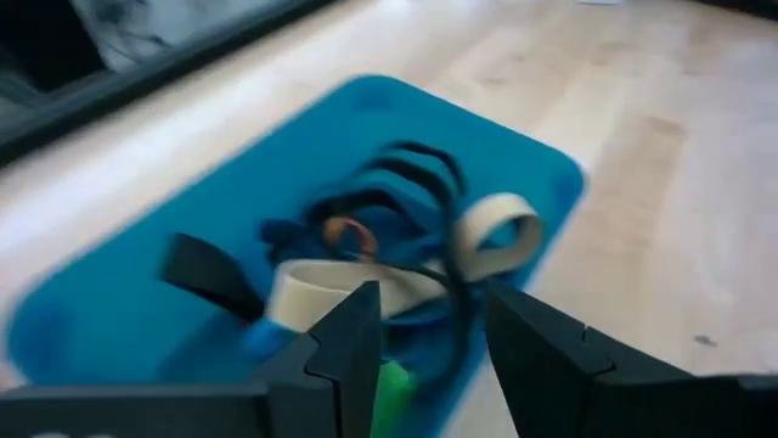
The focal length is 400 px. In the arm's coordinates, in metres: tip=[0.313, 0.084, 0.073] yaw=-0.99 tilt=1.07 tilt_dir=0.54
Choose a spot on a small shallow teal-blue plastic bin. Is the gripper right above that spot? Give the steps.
Small shallow teal-blue plastic bin: at (110, 327)
Going straight down, the gripper lands at: (403, 390)
Offset right in the picture ≈ -0.129 m
Offset up in the picture ≈ 0.020 m
Picture right, in the arm's axes = (cos(yaw), sin(yaw)) = (cos(-0.99), sin(-0.99)) = (0.549, -0.836)
Picture up, in the arm's axes = (-sin(yaw), cos(yaw)) = (0.836, 0.549)
Move = offset right · picture right + offset up · picture up = -0.129 · (0.549, -0.836) + 0.020 · (0.836, 0.549) = (-0.054, 0.119) m
Target = tip + move = (0.313, 0.084) + (-0.054, 0.119) = (0.259, 0.203) m
Distance to move = √((-0.054)² + 0.119²) = 0.131 m
Lined up (within 0.02 m)? 0.131 ≥ 0.02, so no
